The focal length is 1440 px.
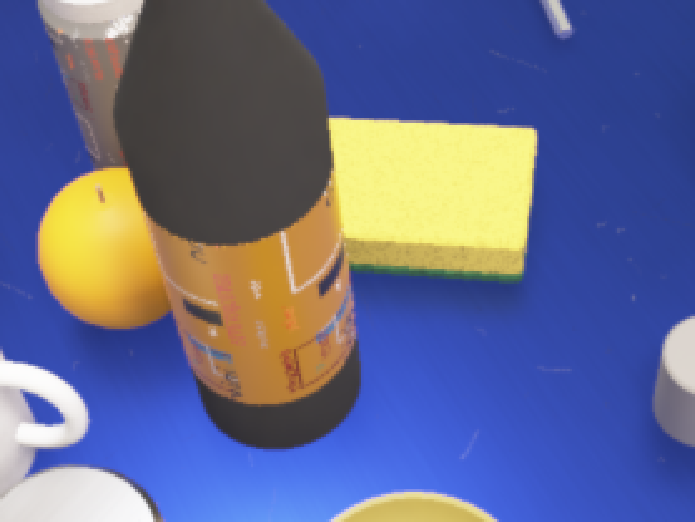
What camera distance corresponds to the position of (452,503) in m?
0.595

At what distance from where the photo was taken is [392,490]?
0.623m

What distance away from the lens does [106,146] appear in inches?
26.85

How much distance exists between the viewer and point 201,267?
1.753ft

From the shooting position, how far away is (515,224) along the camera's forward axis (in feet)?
2.197

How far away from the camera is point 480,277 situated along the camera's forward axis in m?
0.685

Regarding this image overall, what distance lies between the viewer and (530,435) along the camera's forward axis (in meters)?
0.635
